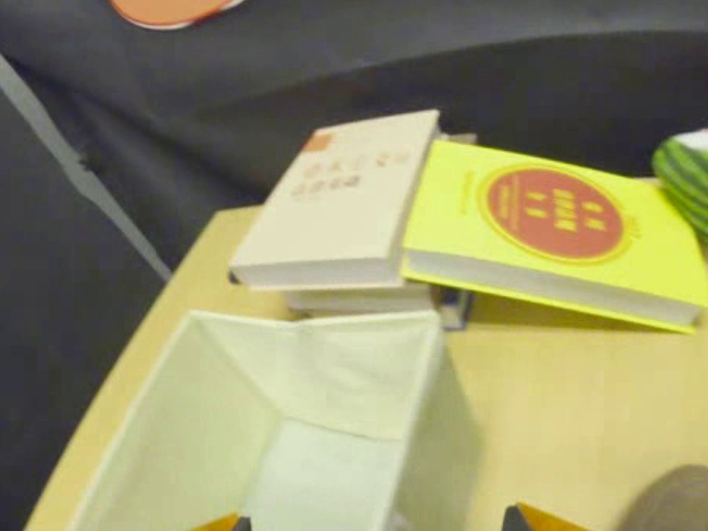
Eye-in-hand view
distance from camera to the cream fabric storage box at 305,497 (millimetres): 354
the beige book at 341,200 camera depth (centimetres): 47.3
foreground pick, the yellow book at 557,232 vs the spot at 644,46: yellow book at 557,232
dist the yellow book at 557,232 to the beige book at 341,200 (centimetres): 19.8
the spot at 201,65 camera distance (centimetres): 68.6
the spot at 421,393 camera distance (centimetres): 23.1
